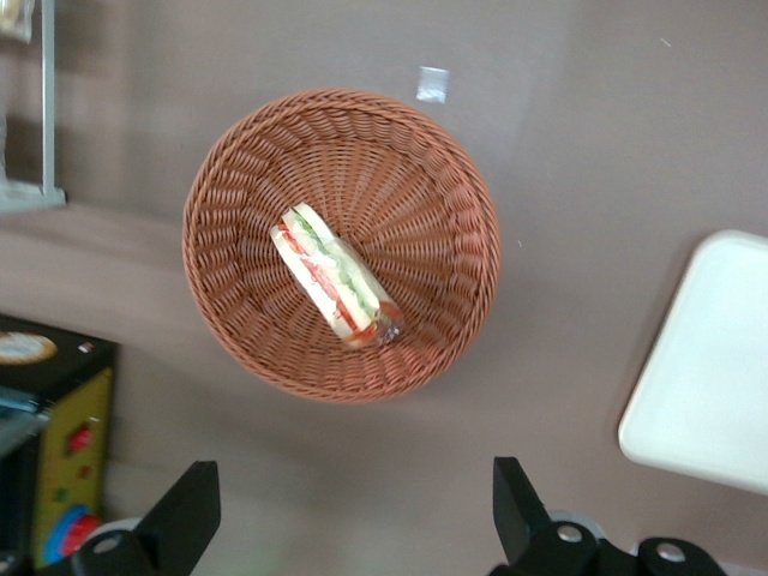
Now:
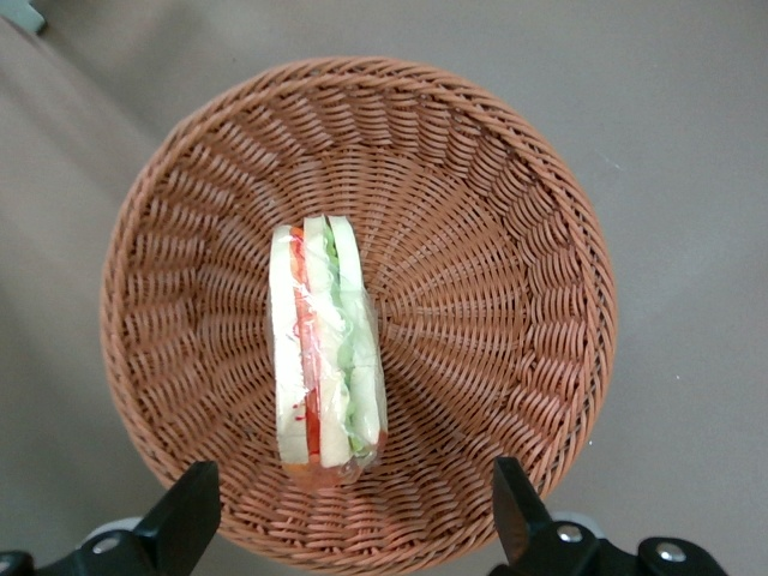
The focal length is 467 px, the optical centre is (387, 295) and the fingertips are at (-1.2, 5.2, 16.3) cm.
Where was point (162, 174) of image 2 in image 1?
[203, 195]
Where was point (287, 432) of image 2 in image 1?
[336, 326]
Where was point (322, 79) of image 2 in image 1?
[284, 112]
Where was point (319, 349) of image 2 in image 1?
[330, 280]
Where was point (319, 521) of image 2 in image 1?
[391, 369]
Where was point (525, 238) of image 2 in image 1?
[437, 178]
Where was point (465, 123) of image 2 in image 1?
[379, 118]
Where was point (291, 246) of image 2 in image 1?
[284, 237]
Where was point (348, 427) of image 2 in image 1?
[363, 308]
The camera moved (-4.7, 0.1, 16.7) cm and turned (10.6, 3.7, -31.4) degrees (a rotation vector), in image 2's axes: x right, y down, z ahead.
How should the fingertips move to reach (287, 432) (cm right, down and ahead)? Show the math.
Match in image 1: (336, 326)
Lens distortion: small
Corrected for the turn = (336, 326) rotated by (-10.6, -3.7, 31.4) degrees = (272, 370)
Parallax in y = 370 − 432 = -62 px
Pixels from centre = 370 − 295 = 75 px
Depth = (focal length × move down − pixels from centre × move ahead) / parallax = (467 × 0.1 − 75 × 16.7) / (-62) = (46.7 − 1252.5) / (-62) = -1205.8 / (-62) = 19.4 cm
Right of the camera = (x − centre x) × depth / focal length = (287 − 387) × 19.4 / 467 = -4.2 cm
Down from the camera = (y − centre y) × depth / focal length = (432 − 295) × 19.4 / 467 = 5.7 cm
Offset = (right, down, depth) − fingertips = (-4.2, 5.7, 19.4) − (-1.2, 5.2, 16.3) = (-3.0, 0.5, 3.1) cm
Would closing now pinch that exact spot? no
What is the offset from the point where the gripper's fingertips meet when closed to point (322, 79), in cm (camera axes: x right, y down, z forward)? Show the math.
Match in image 1: (284, 112)
Lens distortion: small
Corrected for the turn = (284, 112) rotated by (-10.6, -3.7, 31.4) degrees = (344, 168)
Parallax in y = 168 − 79 = 89 px
Pixels from centre = 168 − 295 = -127 px
Depth = (focal length × move down − pixels from centre × move ahead) / parallax = (467 × 0.1 − (-127) × 16.7) / 89 = (46.7 − (-2120.9)) / 89 = 2167.6 / 89 = 24.4 cm
Right of the camera = (x − centre x) × depth / focal length = (322 − 387) × 24.4 / 467 = -3.4 cm
Down from the camera = (y − centre y) × depth / focal length = (79 − 295) × 24.4 / 467 = -11.3 cm
Offset = (right, down, depth) − fingertips = (-3.4, -11.3, 24.4) − (-1.2, 5.2, 16.3) = (-2.2, -16.5, 8.1) cm
Would closing now pinch that exact spot? no
